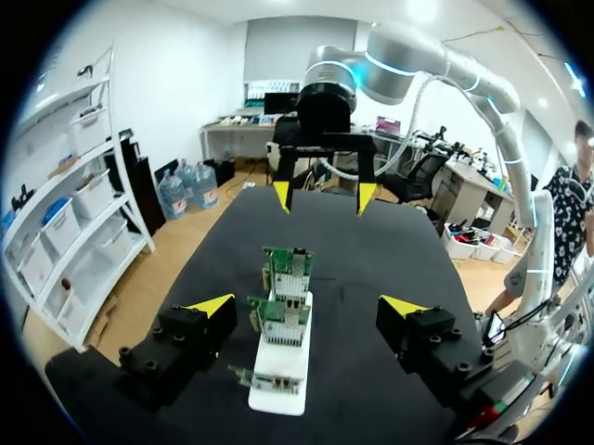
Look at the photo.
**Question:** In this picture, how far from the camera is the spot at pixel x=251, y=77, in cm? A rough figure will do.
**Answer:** 244 cm

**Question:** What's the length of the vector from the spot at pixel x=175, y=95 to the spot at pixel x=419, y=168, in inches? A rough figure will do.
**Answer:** 107 in

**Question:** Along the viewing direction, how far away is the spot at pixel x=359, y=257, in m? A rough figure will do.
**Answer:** 0.45 m

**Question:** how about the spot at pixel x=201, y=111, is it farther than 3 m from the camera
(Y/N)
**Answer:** N

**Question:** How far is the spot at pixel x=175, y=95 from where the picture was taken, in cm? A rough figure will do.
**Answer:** 153 cm

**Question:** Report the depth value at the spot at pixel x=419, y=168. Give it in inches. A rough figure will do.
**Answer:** 56 in

